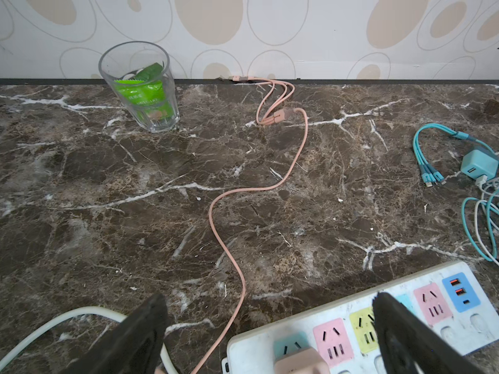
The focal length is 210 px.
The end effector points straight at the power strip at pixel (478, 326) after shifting 23.0 centimetres to the right and 14.5 centimetres down.
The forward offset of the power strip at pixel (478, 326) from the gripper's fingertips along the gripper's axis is 7.7 centimetres.
